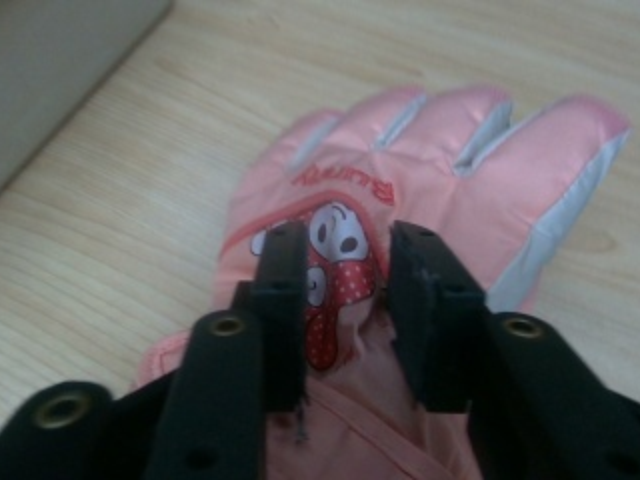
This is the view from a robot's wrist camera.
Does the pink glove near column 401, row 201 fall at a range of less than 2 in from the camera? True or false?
False
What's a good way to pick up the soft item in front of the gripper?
Close the jaws gently on a fold of the padded fabric and lift slowly, so it doesn't slip or snag.
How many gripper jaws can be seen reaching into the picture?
Two gripper jaws are visible.
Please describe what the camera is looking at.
A pink padded glove with a cartoon print on it lies on a pale wood-grain surface. The dark jaws of a gripper reach over it from the bottom of the picture. A plain greyish object or panel fills the top left corner.
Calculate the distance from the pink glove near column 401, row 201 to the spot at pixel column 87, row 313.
Just about 5.6 in.
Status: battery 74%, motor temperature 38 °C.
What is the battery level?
The battery level is 74%.
